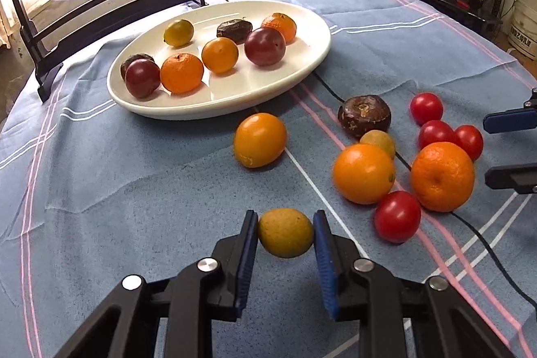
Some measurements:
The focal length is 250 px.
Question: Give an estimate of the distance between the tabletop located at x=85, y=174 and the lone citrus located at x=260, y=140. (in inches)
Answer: about 6.5 in

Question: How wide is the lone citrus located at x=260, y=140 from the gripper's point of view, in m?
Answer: about 0.038 m

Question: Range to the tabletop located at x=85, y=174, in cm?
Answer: about 17.2 cm

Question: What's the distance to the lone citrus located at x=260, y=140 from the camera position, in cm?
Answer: about 16.0 cm

